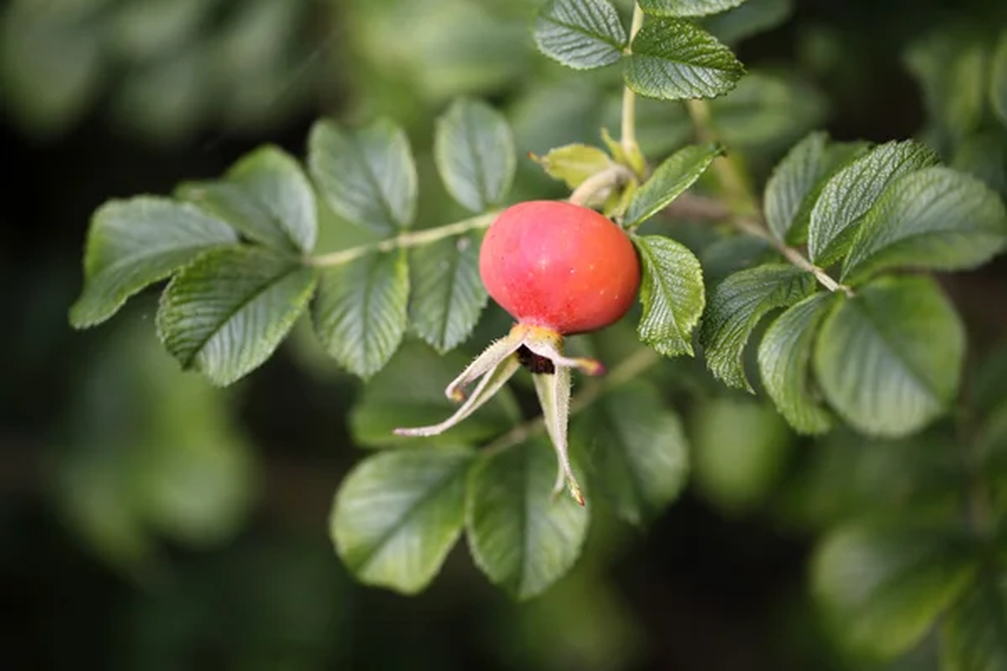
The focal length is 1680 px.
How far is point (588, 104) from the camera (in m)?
0.33
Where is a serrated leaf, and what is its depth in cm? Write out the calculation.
Pixel: (423, 403)
Edges: (354, 403), (517, 408)
Span in pixels = sqrt((517 - 354)^2 + (408 - 403)^2) = 163 px
Physical span ≈ 3.0 cm
Depth = focal length * physical span / span in pixels = 1680 * 3.0 / 163 = 30.9 cm
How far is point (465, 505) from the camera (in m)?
0.29
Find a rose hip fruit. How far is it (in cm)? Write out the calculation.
Pixel: (546, 309)
Edges: (556, 490), (576, 205)
Span in pixels = sqrt((576 - 556)^2 + (490 - 205)^2) = 286 px
Physical span ≈ 4.2 cm
Depth = focal length * physical span / span in pixels = 1680 * 4.2 / 286 = 24.7 cm
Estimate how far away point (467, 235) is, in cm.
28.9
